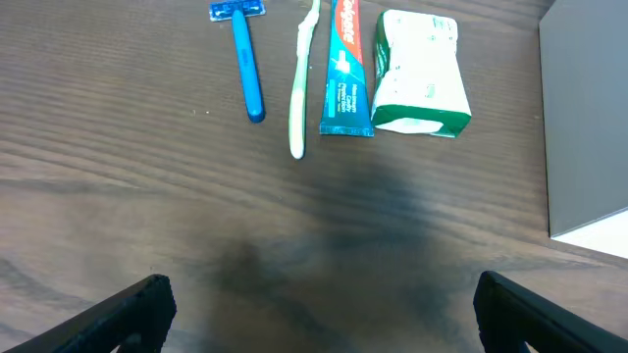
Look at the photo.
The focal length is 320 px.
From the camera, how far is the point at x=490, y=32 (m)?
=> 0.253 m.
the point at x=432, y=193 further than 0.1 m from cam
Answer yes or no.
=> Yes.
between the point at x=464, y=305 and the point at x=278, y=77 which is further from camera
=> The point at x=278, y=77.
camera distance: the point at x=421, y=295 less than the point at x=120, y=173? Answer yes or no.
=> Yes.
does the point at x=507, y=252 exceed 0.08 m in distance from the camera
Answer yes or no.
=> Yes.
